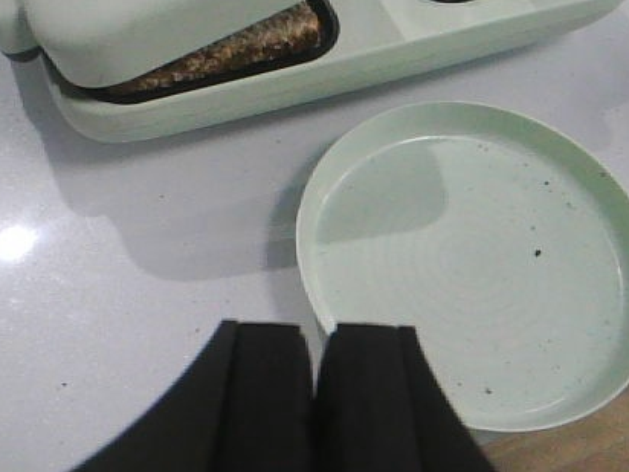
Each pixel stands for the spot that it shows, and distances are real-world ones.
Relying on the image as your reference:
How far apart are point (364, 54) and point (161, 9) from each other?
0.112 m

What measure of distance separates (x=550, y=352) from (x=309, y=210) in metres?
0.136

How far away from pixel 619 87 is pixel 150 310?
1.025 ft

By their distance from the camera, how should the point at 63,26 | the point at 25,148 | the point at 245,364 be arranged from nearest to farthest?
the point at 245,364
the point at 63,26
the point at 25,148

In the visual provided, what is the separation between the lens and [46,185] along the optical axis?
0.387 m

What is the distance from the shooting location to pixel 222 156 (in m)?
0.406

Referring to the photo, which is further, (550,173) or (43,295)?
(550,173)

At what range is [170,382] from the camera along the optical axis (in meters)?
0.344

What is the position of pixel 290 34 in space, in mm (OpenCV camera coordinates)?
(-12, -98, 361)

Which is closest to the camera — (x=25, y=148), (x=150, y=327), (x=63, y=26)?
(x=63, y=26)

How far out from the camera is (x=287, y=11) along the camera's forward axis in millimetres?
362

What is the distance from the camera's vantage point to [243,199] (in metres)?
0.394

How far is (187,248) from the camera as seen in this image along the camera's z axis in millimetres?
378

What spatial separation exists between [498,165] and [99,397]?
240 millimetres

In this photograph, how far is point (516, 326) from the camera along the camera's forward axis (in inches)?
14.57

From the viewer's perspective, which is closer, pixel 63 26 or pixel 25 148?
pixel 63 26

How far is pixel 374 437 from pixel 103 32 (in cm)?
26.5

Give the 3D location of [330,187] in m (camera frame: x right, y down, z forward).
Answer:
(0.008, -0.026, 0.393)

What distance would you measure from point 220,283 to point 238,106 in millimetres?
89

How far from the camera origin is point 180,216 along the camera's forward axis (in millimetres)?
386

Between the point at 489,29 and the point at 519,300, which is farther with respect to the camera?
the point at 489,29

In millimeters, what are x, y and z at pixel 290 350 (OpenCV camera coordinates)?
(-3, 16, 106)

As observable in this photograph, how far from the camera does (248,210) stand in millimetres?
392
